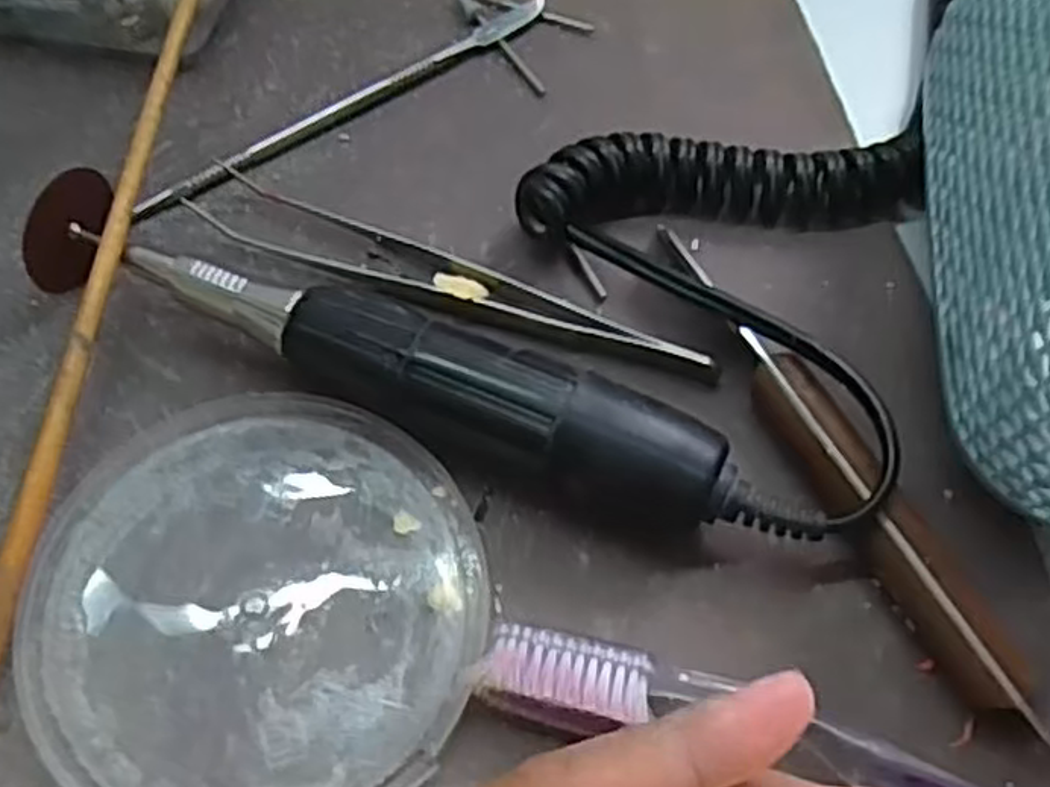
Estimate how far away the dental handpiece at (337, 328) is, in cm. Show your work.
Edges: (38, 200), (739, 499)
Physical span across the view ≈ 18.4 cm
Span in pixels = √((739 - 38)² + (499 - 200)²) = 762 px
Focal length ≈ 990 px
Distance from the camera = focal length × physical span / span in pixels = 990 × 18.4 / 762 = 23.9 cm
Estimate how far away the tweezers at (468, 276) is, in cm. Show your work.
Edges: (217, 168), (719, 371)
Physical span across the view ≈ 14.3 cm
Span in pixels = √((719 - 217)² + (371 - 168)²) = 541 px
Distance from the camera = focal length × physical span / span in pixels = 990 × 14.3 / 541 = 26.2 cm
